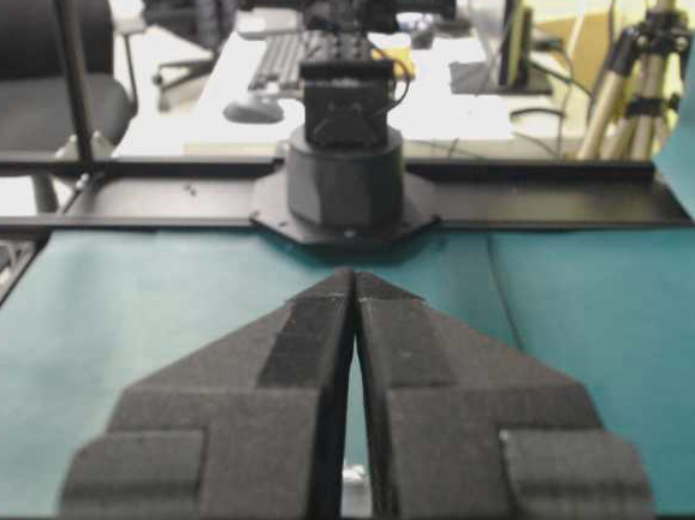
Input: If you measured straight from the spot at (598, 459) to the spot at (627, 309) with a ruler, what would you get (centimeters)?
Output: 62.0 cm.
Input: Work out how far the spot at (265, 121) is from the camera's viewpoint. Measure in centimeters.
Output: 128.5 cm.
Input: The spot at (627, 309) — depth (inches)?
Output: 26.0 in.
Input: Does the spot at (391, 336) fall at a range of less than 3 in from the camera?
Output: No.
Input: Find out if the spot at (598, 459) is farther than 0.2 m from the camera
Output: No.
